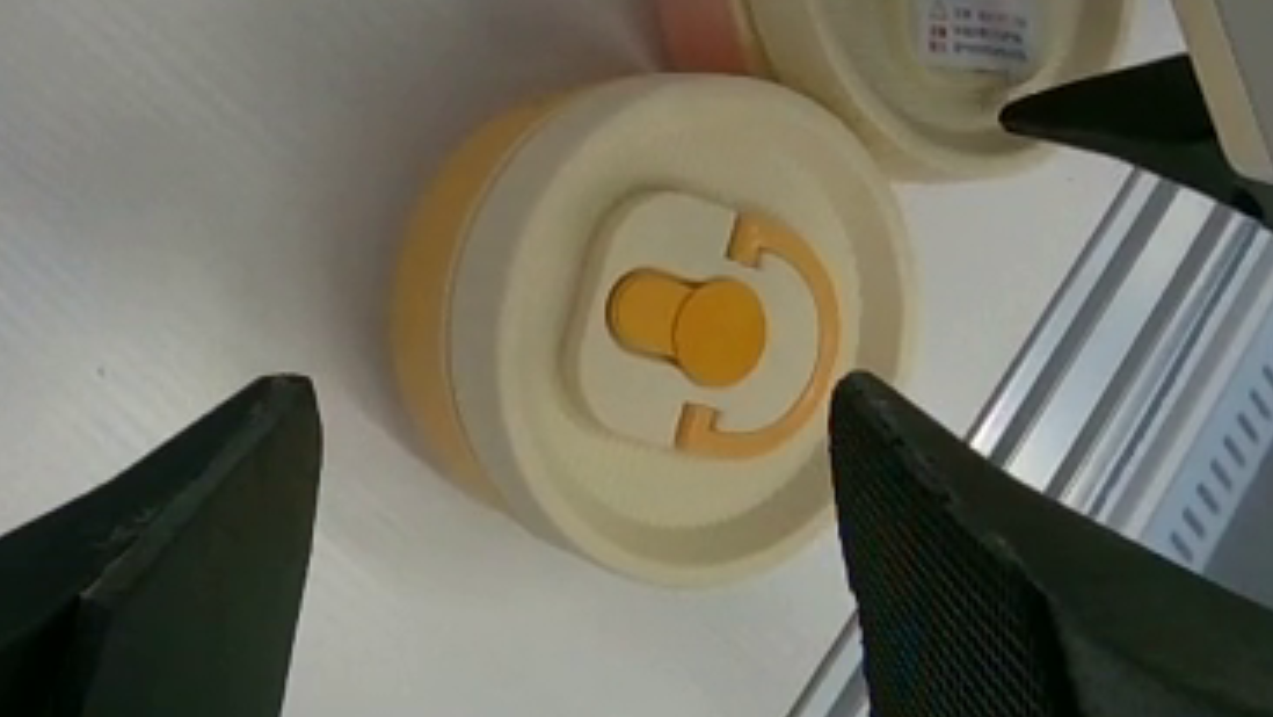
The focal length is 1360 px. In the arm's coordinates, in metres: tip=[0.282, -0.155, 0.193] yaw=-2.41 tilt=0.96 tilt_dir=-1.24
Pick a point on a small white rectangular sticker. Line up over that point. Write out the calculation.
Small white rectangular sticker: pixel (965, 26)
Where the gripper would land: (186, 311)
Gap right in the picture: about 0.174 m
Gap up in the picture: about 0.068 m
Picture right, in the arm's axes = (cos(yaw), sin(yaw)) = (cos(-2.41), sin(-2.41)) = (-0.744, -0.668)
Picture up, in the arm's axes = (-sin(yaw), cos(yaw)) = (0.668, -0.744)
Move = gap right * picture right + gap up * picture up = 0.174 * (-0.744, -0.668) + 0.068 * (0.668, -0.744) = (-0.084, -0.167) m
New position = tip + move = (0.282, -0.155) + (-0.084, -0.167) = (0.198, -0.322) m
Distance to move = sqrt((-0.084)^2 + (-0.167)^2) = 0.187 m
Lined up before the move (within 0.02 m)? 0.187 >= 0.02, so no
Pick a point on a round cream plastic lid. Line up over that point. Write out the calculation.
Round cream plastic lid: pixel (686, 259)
Where the gripper would land: (186, 311)
Gap right in the picture: about 0.095 m
Gap up in the picture: about 0.011 m
Picture right, in the arm's axes = (cos(yaw), sin(yaw)) = (cos(-2.41), sin(-2.41)) = (-0.744, -0.668)
Picture up, in the arm's axes = (-sin(yaw), cos(yaw)) = (0.668, -0.744)
Move = gap right * picture right + gap up * picture up = 0.095 * (-0.744, -0.668) + 0.011 * (0.668, -0.744) = (-0.063, -0.072) m
New position = tip + move = (0.282, -0.155) + (-0.063, -0.072) = (0.219, -0.227) m
Distance to move = sqrt((-0.063)^2 + (-0.072)^2) = 0.096 m
Lined up before the move (within 0.02 m)? 0.096 >= 0.02, so no
